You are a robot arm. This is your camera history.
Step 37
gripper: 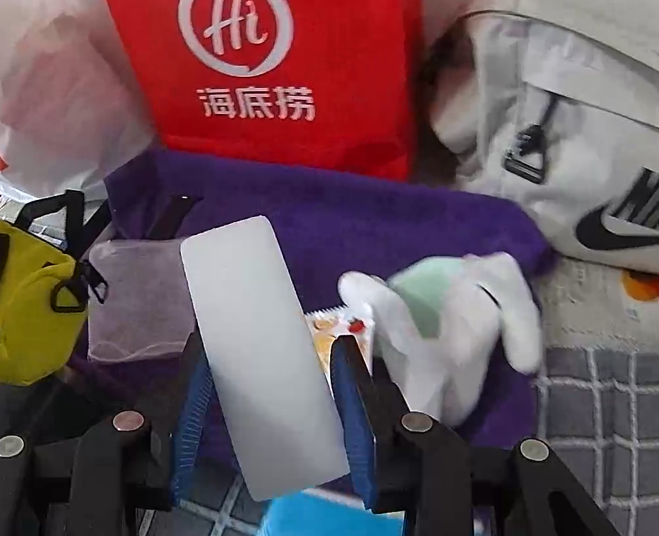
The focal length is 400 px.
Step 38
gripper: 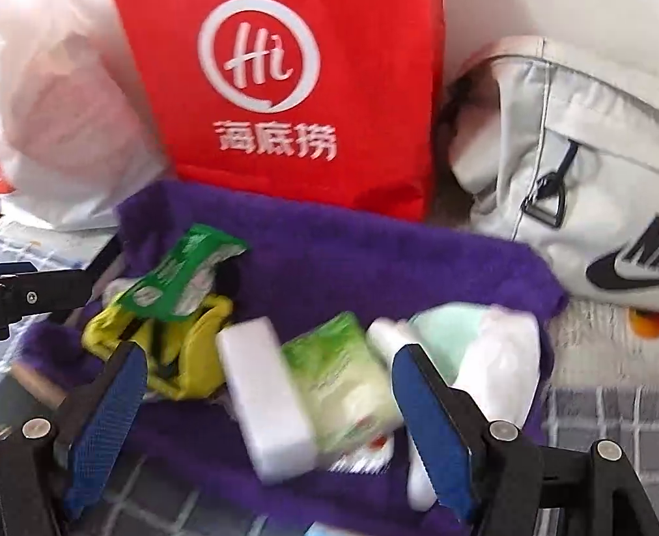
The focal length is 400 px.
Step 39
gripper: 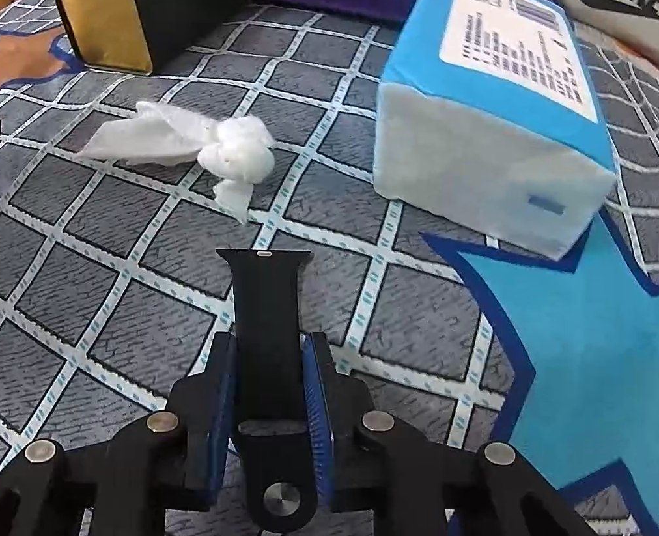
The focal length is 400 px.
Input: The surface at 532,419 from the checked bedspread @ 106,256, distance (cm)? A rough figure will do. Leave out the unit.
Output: 17
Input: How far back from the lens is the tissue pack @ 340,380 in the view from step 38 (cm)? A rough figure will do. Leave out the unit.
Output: 21
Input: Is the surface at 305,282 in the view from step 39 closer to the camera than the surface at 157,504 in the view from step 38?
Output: Yes
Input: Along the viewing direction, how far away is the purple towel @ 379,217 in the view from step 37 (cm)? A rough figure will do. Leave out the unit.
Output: 30
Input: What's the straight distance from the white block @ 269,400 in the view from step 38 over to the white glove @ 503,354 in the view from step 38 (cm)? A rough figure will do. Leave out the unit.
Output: 12
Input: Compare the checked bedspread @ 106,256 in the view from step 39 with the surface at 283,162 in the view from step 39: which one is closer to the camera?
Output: checked bedspread @ 106,256 in the view from step 39
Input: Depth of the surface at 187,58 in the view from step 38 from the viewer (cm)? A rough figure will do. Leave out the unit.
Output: 24
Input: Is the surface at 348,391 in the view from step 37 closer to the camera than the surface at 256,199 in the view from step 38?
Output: Yes
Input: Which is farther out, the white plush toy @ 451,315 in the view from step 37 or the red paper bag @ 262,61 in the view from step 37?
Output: red paper bag
